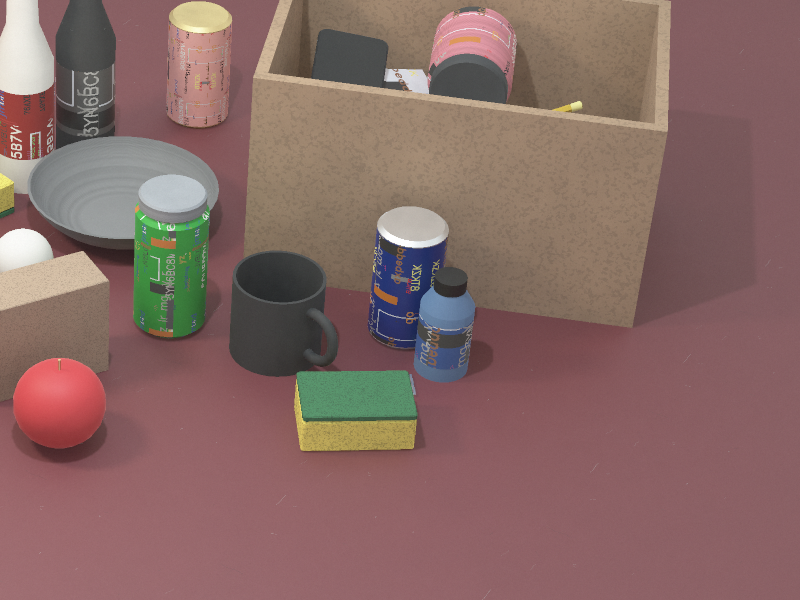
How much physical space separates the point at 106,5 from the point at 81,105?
0.37 meters

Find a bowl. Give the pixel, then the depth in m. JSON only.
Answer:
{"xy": [107, 185], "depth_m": 2.233}

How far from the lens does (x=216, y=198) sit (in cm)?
216.7

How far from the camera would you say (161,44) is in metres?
2.49

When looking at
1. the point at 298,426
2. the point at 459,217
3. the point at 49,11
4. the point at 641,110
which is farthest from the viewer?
the point at 49,11

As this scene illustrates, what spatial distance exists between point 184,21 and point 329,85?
1.097 ft

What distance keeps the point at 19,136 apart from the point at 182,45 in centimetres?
21.4

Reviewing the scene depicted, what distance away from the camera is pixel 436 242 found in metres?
2.00

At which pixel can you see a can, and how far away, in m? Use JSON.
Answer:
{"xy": [198, 64], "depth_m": 2.302}

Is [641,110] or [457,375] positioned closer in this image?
[457,375]

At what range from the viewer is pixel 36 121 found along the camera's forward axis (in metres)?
2.18

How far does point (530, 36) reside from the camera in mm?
2233

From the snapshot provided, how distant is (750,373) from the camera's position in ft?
6.81

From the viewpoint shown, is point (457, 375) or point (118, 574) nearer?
point (118, 574)

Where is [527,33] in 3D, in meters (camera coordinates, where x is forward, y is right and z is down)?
(2.231, 0.129, -0.270)

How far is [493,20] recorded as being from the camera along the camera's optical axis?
7.131 ft

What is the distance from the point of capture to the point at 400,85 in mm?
2171

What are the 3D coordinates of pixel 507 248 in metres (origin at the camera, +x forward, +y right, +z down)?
(2.085, 0.102, -0.049)

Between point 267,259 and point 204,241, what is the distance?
0.218ft
